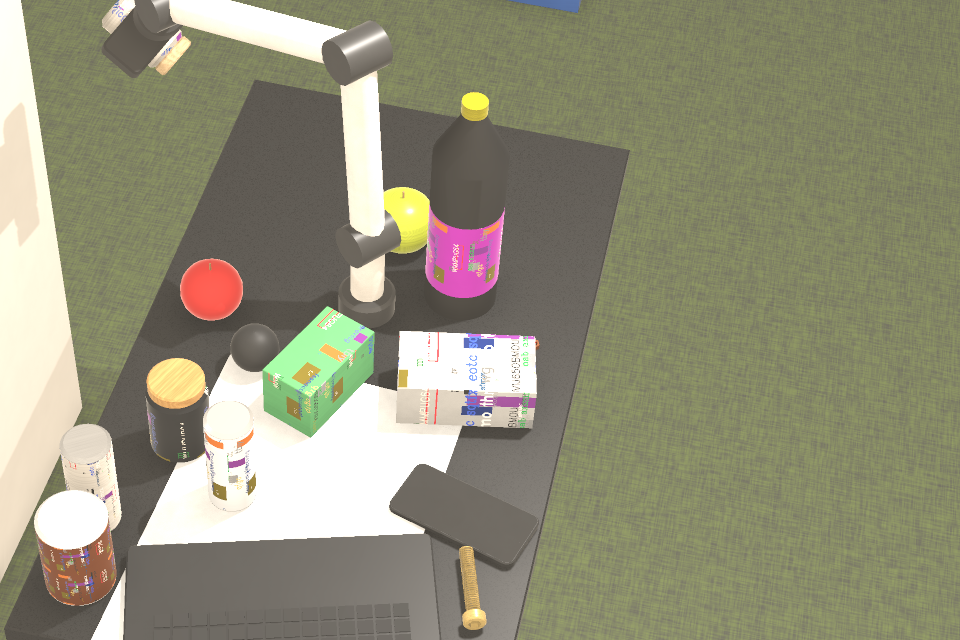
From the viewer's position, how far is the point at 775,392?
327.8cm

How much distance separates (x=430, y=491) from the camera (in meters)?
2.056

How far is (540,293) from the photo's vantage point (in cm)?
228.3

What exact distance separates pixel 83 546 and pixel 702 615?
1.345m

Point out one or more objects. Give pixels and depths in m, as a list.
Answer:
- can [230, 455]: 1.953 m

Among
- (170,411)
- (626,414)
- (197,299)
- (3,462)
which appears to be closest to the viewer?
(170,411)

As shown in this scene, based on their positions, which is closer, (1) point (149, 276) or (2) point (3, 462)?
(2) point (3, 462)

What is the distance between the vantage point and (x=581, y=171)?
2436mm

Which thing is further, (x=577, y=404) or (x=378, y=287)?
(x=577, y=404)

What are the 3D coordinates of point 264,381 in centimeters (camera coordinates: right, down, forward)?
(-24.2, 6.9, 208.7)

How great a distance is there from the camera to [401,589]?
6.437ft

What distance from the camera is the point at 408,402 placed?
2.100 m

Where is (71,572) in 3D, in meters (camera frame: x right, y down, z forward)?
(-0.416, 0.257, 1.891)

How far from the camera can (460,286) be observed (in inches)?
86.63

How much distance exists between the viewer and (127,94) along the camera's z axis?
3701 millimetres

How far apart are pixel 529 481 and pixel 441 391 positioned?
14.1cm

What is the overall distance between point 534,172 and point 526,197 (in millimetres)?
49

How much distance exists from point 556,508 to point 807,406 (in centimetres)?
51.0
